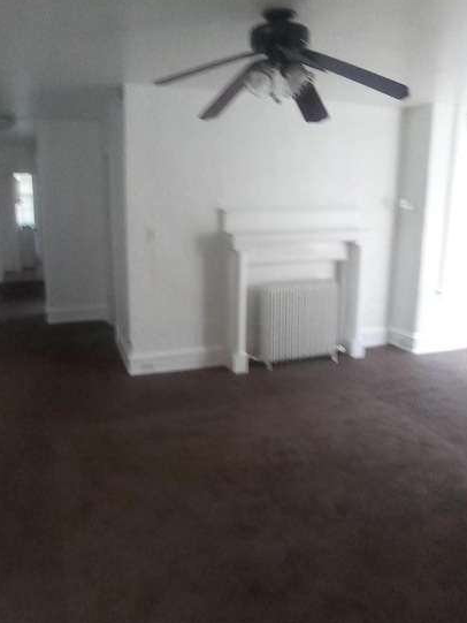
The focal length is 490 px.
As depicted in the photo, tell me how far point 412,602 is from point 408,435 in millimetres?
1467

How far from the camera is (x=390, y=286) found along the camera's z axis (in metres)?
5.23

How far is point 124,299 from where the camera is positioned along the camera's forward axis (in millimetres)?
4425

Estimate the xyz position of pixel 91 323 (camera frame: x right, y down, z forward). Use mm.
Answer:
(-1683, 139, 5777)

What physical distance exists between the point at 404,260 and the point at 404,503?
119 inches

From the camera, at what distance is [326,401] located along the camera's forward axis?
149 inches

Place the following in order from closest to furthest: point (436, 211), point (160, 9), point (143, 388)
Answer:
point (160, 9) → point (143, 388) → point (436, 211)

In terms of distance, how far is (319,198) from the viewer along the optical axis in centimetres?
467

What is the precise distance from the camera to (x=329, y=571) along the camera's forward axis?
6.77 feet

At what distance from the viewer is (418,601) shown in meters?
1.92

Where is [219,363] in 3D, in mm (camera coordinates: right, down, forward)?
(-137, 480, 4538)

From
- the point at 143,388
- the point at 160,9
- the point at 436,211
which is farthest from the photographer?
the point at 436,211

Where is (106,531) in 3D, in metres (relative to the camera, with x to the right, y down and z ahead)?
(-0.59, 1.02, 2.26)

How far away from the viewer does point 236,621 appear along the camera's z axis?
5.93 ft

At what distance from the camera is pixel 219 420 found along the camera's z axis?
3.42 m

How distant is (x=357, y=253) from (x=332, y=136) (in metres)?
1.10

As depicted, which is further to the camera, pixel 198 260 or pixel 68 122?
pixel 68 122

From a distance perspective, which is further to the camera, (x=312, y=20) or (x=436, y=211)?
(x=436, y=211)

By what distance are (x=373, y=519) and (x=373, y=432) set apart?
3.13 ft

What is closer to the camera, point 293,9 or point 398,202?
point 293,9

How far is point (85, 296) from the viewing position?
5.81 metres

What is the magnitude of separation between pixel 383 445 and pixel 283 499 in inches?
36.1

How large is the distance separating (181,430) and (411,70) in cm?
285
